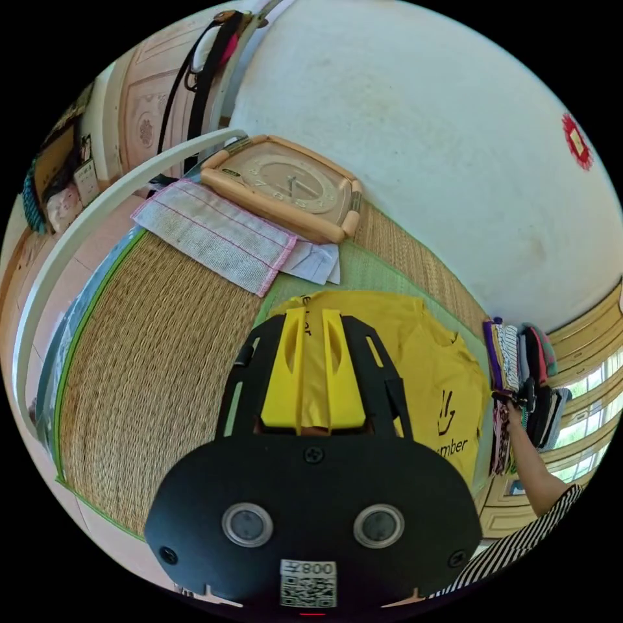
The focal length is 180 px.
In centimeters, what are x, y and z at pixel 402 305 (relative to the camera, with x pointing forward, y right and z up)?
(39.4, 20.1, 2.1)

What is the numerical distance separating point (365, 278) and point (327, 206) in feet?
0.60

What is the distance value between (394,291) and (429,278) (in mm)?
231

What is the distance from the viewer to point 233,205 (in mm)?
285

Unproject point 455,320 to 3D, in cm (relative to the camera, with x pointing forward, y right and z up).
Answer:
(52.4, 49.1, -2.0)

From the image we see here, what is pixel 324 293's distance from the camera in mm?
309

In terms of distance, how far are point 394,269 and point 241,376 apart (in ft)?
1.50

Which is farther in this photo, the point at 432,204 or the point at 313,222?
the point at 432,204

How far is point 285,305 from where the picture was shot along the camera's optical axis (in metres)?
0.27

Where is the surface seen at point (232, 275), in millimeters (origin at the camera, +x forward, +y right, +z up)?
(249, -122, 58)

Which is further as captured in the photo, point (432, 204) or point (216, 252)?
point (432, 204)

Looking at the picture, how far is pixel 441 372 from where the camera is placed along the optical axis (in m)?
0.39

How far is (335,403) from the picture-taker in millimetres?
67

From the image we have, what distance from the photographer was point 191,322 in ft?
0.69

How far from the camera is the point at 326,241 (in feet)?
1.13

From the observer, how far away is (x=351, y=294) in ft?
1.11

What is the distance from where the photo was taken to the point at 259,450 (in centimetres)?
4.7

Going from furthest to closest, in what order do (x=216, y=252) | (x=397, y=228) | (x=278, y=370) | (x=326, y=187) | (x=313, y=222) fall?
1. (x=397, y=228)
2. (x=326, y=187)
3. (x=313, y=222)
4. (x=216, y=252)
5. (x=278, y=370)

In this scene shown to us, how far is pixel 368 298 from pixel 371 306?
18 millimetres

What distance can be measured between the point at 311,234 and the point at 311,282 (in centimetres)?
10.0

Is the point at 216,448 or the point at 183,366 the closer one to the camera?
the point at 216,448

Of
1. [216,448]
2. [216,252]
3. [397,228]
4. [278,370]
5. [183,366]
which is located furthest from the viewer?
[397,228]

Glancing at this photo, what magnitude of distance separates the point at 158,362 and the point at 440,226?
0.81m
